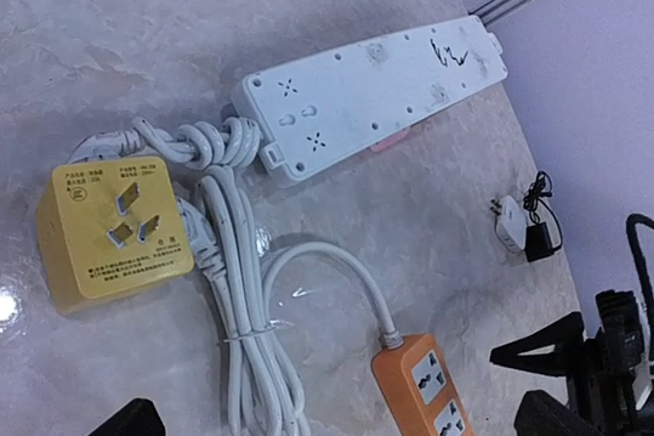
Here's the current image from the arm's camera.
Prompt: Of the two sideways gaps around the yellow cube socket, is the gap to the left border the larger one?
Response: no

Prompt: Would the yellow cube socket survive a crop that discards the right half of the image?
Response: yes

Prompt: Would the yellow cube socket need a longer hook than the long white socket strip seen at (322, 107) to pull it in to the camera?
Response: no

Prompt: If you guide a person facing the camera toward the black scribble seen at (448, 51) by clock directions, with 12 straight ahead, is it closer to 9 o'clock or 3 o'clock?
Response: 9 o'clock

Prompt: Scanning the photo from the right edge inward, does the black scribble show up earlier than the long white socket strip seen at (322, 107)?
Response: yes

Prompt: In a coordinate system for this image where y increases upward, would the yellow cube socket get a higher y value than the long white socket strip seen at (322, 107)?
Response: no

